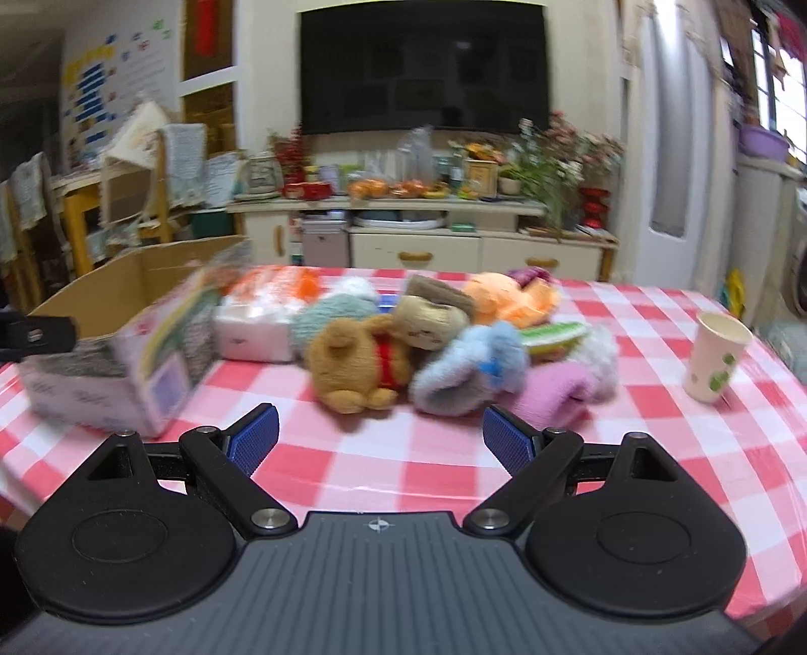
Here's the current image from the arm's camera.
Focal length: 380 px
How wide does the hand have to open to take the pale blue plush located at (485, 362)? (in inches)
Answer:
Around 1.7 inches, I'd say.
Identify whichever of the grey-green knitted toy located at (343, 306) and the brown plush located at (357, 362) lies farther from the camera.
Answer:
That's the grey-green knitted toy.
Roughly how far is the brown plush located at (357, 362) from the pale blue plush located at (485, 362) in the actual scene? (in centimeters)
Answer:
Roughly 7.4 centimeters in a straight line.
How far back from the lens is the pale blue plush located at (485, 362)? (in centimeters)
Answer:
Around 20.4 centimeters.
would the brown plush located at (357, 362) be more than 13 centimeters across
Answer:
no
